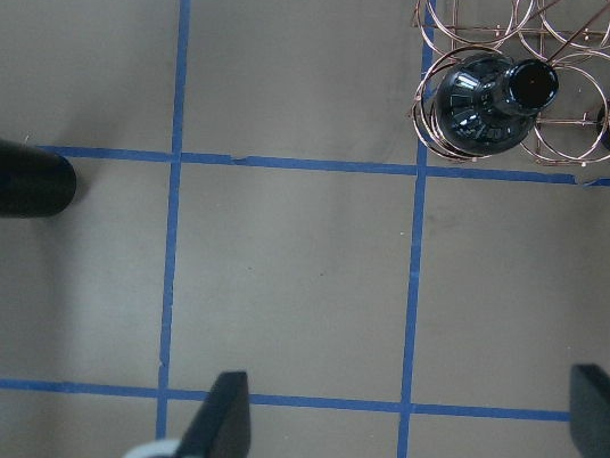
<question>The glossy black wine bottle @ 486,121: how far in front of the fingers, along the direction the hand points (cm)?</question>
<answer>19.2</answer>
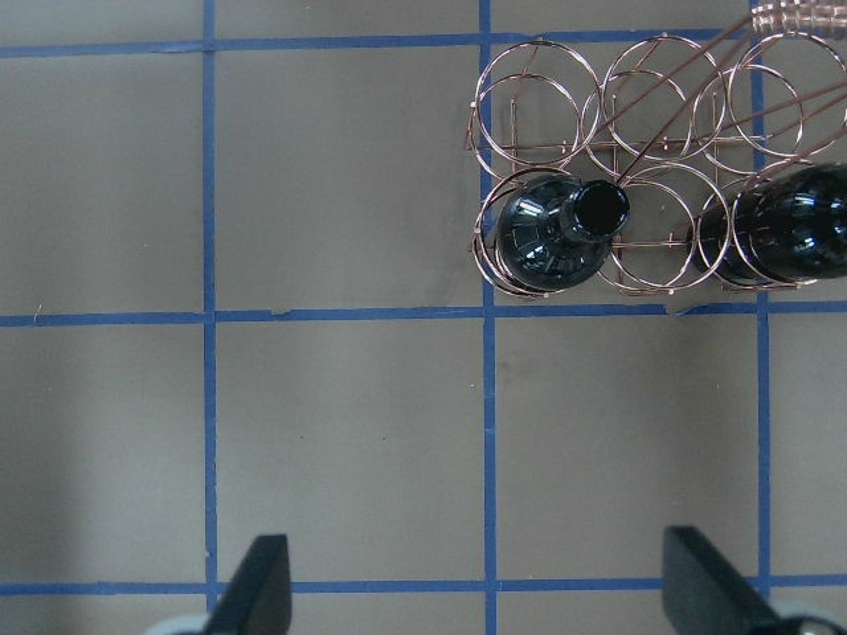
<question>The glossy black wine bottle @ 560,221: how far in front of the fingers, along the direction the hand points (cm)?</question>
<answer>15.3</answer>
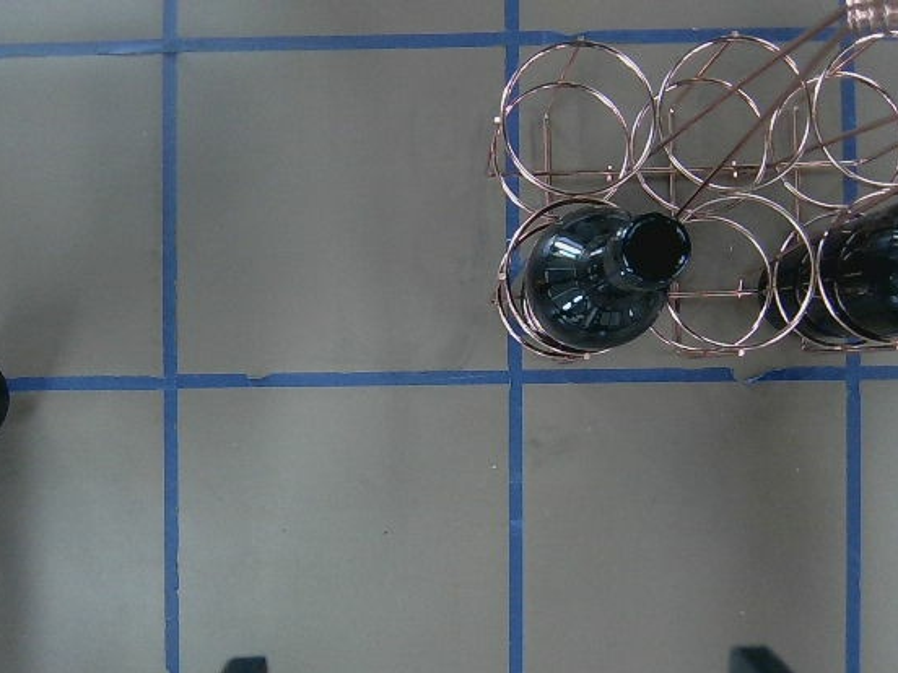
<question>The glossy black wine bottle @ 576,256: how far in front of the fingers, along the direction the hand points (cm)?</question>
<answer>20.4</answer>
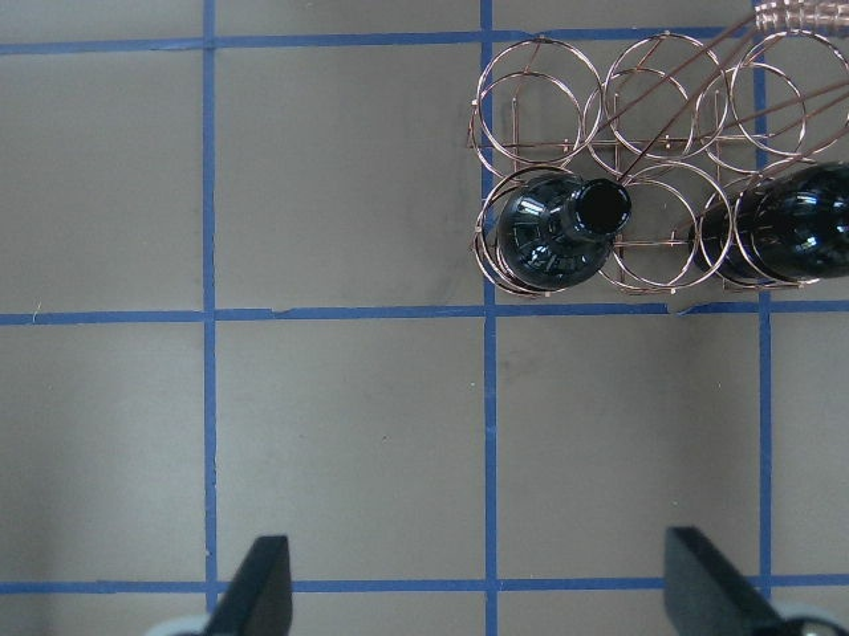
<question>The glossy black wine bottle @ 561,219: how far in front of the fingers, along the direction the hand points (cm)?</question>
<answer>15.1</answer>
